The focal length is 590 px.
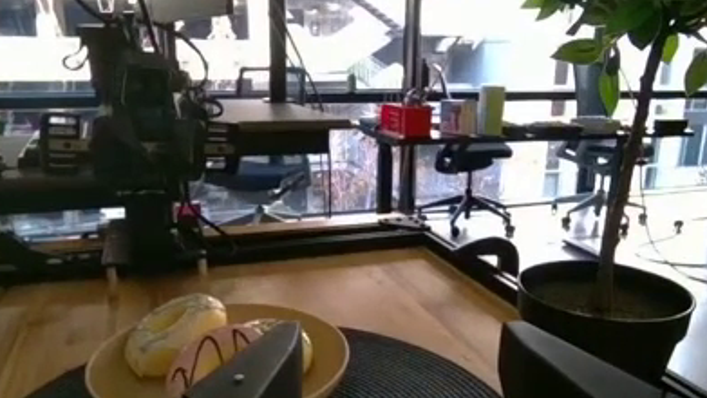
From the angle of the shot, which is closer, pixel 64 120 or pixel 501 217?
pixel 64 120

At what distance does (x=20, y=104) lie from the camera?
317.1 cm

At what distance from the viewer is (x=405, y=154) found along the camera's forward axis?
3219mm

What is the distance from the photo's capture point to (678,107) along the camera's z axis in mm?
4470

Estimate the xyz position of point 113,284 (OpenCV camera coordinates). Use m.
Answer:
(-0.279, 0.100, 0.674)

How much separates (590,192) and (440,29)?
145.8 centimetres

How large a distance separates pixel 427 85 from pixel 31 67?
2195 millimetres

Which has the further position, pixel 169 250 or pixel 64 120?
pixel 169 250

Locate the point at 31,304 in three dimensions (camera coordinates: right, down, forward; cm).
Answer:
(-34.5, 11.3, 61.9)

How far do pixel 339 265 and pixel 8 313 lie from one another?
377mm

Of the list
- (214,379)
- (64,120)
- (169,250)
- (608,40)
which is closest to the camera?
(214,379)

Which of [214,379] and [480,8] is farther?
[480,8]

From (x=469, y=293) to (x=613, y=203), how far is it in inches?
11.29

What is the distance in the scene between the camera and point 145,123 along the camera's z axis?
1.854 feet

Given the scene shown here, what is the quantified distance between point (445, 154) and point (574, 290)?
9.754 ft

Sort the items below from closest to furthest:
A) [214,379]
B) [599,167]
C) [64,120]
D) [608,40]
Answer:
[214,379] < [608,40] < [64,120] < [599,167]

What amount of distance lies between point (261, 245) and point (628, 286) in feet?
1.57

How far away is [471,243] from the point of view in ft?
2.46

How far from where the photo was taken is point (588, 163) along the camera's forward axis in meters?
3.62

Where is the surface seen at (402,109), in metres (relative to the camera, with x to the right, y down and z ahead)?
(0.203, -0.366, 2.469)

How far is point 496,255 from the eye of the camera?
747 mm

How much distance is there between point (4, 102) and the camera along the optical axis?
10.340 feet

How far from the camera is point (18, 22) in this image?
309.7 cm
